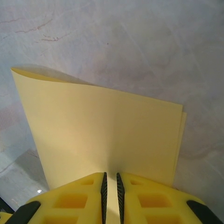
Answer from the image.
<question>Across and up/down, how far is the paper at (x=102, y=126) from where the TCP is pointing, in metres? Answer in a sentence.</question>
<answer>Slide 0.005 metres left and 0.032 metres up.</answer>
